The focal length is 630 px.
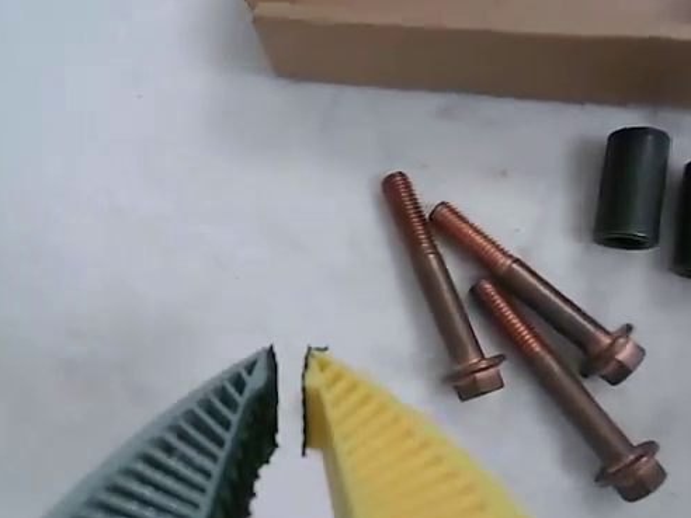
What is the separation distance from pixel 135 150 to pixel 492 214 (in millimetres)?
129

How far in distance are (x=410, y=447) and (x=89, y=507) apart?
0.05 m

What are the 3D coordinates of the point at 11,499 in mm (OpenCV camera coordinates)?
(-108, 78, 202)

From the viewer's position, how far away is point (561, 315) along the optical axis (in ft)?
0.67

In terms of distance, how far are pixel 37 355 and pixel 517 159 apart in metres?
0.18

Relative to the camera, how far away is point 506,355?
214 millimetres

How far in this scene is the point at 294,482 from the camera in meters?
0.21

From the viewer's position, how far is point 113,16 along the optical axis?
9.33 inches

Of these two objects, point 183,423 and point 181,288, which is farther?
point 181,288

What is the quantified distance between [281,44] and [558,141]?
10.1cm

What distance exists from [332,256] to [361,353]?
3.4cm

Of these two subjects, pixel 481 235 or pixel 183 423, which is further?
pixel 481 235

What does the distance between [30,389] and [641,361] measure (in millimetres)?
195

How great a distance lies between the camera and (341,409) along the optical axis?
0.12m

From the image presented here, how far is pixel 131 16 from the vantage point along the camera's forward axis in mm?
237

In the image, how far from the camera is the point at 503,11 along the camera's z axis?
23.0 centimetres

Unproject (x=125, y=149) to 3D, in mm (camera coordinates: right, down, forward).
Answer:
(-80, -40, 226)

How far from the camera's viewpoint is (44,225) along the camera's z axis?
0.22 meters

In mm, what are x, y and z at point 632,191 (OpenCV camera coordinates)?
(90, -21, 204)

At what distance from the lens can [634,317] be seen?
0.695 ft
